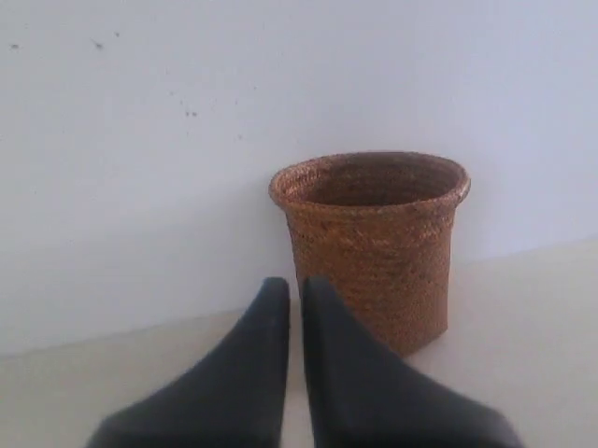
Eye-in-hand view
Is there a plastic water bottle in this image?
No

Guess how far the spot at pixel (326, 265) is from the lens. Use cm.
56.2

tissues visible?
No

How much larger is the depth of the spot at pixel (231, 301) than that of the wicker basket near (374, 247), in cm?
23.3

